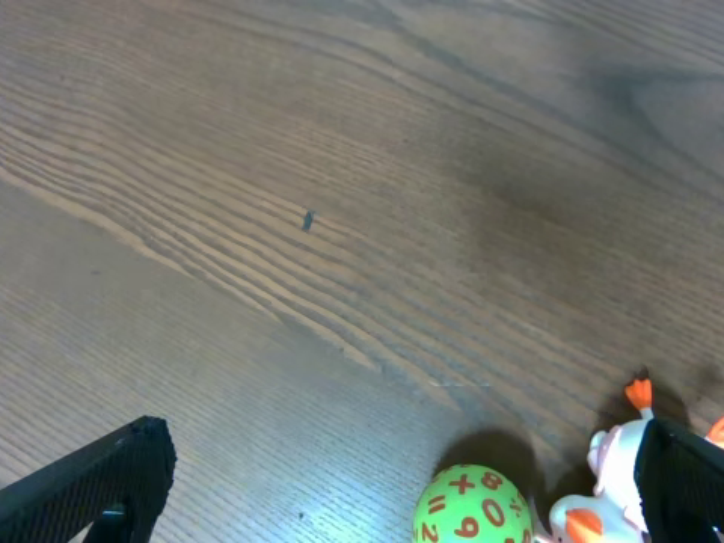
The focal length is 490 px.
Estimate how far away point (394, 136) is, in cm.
36.2
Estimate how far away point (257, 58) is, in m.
0.392
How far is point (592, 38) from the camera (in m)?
0.358
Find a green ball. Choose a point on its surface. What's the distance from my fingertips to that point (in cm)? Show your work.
Where the fingertips would meet: pixel (391, 446), depth ≈ 9.5 cm
Green ball: pixel (471, 507), depth ≈ 25.2 cm
Forward = object depth − fingertip depth = 25.2 − 9.5 = 15.7 cm
Right of the fingertips ≈ 4.0 cm
Down from the fingertips ≈ 8.8 cm
Distance = √(forward² + right² + down²) = √(15.7² + 4.0² + 8.8²) = 18.4 cm
